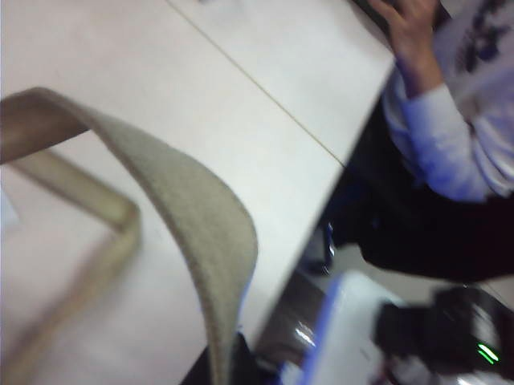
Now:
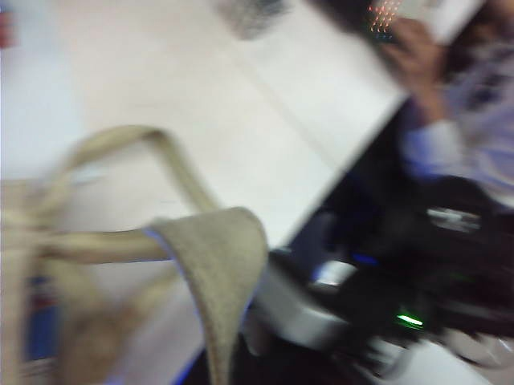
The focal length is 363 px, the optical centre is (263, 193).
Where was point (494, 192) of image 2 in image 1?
[497, 164]
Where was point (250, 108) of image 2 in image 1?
[225, 96]
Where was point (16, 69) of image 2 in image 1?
out of view
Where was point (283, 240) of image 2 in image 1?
[291, 266]
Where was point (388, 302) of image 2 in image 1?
moved
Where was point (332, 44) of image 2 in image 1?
[311, 1]
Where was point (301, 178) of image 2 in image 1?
[300, 181]
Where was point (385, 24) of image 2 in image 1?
out of view
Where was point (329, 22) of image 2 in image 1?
out of view
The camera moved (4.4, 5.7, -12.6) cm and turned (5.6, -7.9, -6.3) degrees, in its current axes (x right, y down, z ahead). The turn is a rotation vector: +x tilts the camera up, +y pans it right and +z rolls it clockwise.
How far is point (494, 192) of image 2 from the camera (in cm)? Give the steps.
Same point in image 1: (497, 164)
Lens distortion: small
Without the rotation = (497, 164) rotated by (-5.6, 7.9, 6.3) degrees = (575, 230)
Shift in x = 575 - 494 = 81 px
Pixels from centre = 575 - 263 = 312 px
Depth = (focal length × move right - pixels from centre × move ahead) / shift = (363 × 4.4 - 312 × (-12.6)) / 81 = (1597.2 - (-3931.2)) / 81 = 5528.4 / 81 = 68.3 cm
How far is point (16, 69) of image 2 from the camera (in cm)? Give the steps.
Same point in image 1: out of view, so can't triangulate
Estimated depth ≈ 40.8 cm
